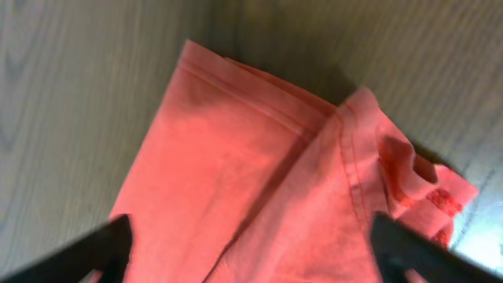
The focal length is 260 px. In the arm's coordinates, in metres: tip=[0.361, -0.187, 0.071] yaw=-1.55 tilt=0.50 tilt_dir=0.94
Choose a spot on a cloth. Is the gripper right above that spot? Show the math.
Cloth: pixel (268, 169)
Spot straight below the gripper: (294, 184)
Offset right in the picture ≈ -0.022 m
Offset up in the picture ≈ 0.004 m
Picture right, in the arm's axes = (cos(yaw), sin(yaw)) = (cos(-1.55), sin(-1.55)) = (0.021, -1.000)
Picture up, in the arm's axes = (-sin(yaw), cos(yaw)) = (1.000, 0.021)
Move = offset right × picture right + offset up × picture up = -0.022 × (0.021, -1.000) + 0.004 × (1.000, 0.021) = (0.004, 0.022) m
Target = tip + move = (0.361, -0.187) + (0.004, 0.022) = (0.365, -0.165) m
Length of the move = √(0.004² + 0.022²) = 0.022 m
Lined up (within 0.02 m)? 0.022 ≥ 0.02, so no
